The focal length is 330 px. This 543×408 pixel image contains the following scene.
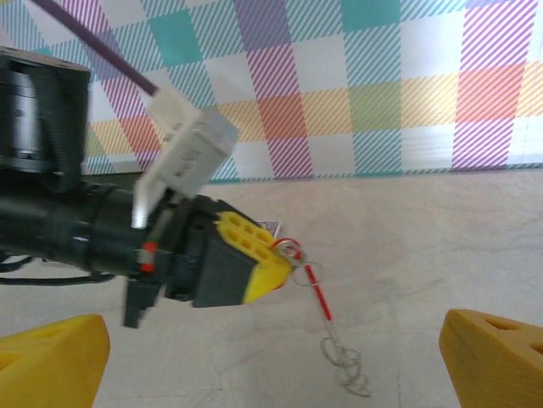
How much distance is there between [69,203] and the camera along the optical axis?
20.3cm

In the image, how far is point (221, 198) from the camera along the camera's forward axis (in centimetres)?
69.8

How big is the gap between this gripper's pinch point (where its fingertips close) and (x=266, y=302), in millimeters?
371

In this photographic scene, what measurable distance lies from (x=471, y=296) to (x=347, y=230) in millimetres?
193

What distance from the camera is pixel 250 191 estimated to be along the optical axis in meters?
0.695

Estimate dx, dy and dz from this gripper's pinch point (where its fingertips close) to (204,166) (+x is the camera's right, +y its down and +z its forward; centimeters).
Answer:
(-3.6, -5.6, 8.8)

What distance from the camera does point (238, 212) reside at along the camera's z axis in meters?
0.245

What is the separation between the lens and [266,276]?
21.9 cm

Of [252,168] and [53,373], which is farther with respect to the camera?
[252,168]

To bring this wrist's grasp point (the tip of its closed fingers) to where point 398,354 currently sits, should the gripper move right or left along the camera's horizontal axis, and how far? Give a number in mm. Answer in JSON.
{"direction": "right", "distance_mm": 139}

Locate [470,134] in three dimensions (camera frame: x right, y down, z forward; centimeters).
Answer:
(35.7, -12.3, 58.1)

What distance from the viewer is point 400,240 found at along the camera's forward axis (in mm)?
488

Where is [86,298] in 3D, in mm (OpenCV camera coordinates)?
(-293, 152, 538)

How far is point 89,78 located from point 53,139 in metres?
0.043

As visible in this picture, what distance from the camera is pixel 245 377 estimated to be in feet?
1.218

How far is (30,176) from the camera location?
198 mm

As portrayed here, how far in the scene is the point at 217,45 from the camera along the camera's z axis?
61.3cm

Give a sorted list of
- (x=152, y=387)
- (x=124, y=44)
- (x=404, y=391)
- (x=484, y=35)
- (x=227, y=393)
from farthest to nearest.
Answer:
(x=124, y=44) > (x=484, y=35) > (x=152, y=387) > (x=227, y=393) > (x=404, y=391)

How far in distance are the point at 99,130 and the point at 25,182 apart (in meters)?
0.687

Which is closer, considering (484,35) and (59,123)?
(59,123)

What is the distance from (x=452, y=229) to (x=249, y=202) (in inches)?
14.07

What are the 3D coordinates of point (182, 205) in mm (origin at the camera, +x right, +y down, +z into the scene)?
(-55, 0, 218)

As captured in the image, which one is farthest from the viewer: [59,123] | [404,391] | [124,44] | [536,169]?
[124,44]

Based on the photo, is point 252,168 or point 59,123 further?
point 252,168

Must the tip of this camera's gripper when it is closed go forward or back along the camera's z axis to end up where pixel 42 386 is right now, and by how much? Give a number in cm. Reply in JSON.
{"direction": "back", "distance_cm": 2.3}

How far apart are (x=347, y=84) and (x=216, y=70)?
9.81 inches

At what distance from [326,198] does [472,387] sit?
54.1 centimetres
